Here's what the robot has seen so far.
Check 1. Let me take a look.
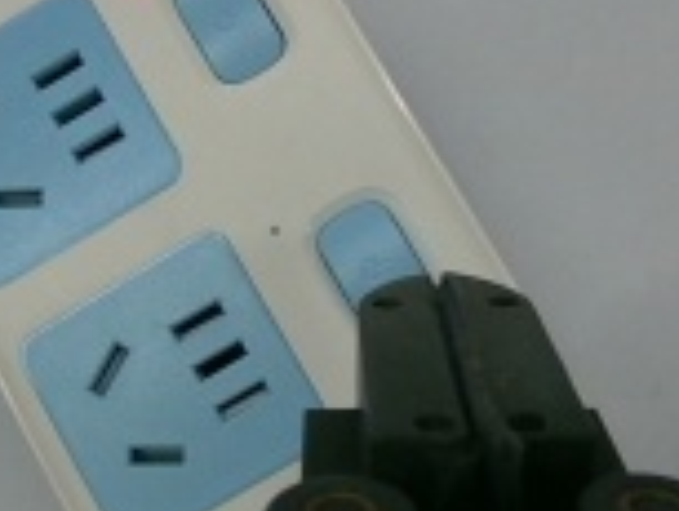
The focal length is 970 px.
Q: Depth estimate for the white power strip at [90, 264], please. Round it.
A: 5 inches
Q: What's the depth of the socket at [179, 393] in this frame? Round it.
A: 5 inches
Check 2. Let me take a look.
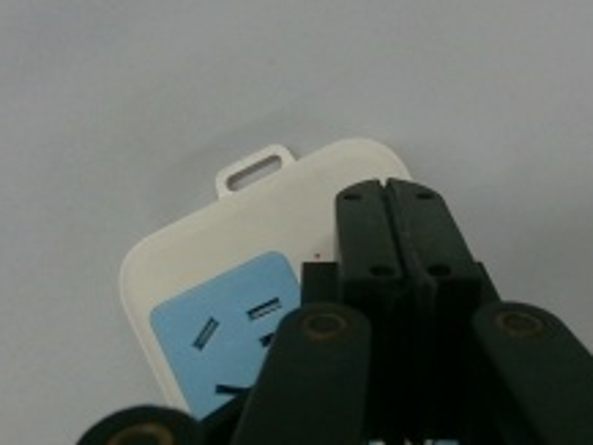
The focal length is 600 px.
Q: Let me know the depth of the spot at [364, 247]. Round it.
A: 3 inches
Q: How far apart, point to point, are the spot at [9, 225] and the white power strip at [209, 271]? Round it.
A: 3 inches
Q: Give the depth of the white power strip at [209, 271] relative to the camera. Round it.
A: 5 inches
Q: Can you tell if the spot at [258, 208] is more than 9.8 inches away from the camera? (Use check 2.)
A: no
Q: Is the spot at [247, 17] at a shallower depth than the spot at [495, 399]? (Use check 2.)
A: no
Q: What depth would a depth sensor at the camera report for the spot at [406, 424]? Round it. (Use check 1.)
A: 3 inches
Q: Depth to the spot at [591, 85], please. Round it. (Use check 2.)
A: 6 inches
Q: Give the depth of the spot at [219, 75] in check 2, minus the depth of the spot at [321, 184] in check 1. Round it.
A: 1 inch
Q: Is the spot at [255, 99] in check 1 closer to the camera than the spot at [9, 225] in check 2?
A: yes
